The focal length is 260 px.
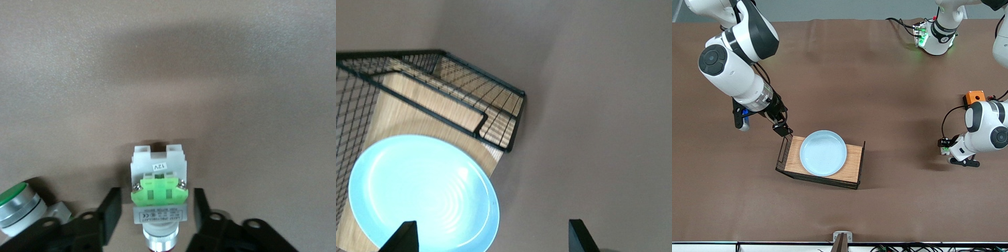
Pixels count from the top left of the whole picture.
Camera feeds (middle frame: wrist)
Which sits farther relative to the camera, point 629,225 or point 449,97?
point 629,225

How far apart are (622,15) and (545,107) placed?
17.5 cm

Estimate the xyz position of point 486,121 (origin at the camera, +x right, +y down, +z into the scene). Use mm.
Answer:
(-16, -3, 236)

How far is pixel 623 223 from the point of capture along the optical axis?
470mm

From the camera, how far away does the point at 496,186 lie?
48.3 centimetres

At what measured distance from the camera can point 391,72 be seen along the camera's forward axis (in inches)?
9.16

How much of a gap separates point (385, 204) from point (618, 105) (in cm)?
36.8

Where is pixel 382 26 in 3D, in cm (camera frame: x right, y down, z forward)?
(-19.7, -16.2, 42.5)

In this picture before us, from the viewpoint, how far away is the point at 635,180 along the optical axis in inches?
17.44

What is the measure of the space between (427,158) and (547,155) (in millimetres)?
226

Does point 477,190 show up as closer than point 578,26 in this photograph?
Yes

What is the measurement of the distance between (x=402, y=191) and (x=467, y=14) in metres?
0.274

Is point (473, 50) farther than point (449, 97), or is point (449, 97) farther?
point (473, 50)

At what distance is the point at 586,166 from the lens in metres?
0.448

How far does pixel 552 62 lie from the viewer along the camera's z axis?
15.96 inches

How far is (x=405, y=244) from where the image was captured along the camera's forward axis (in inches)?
5.16

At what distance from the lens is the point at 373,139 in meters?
0.304
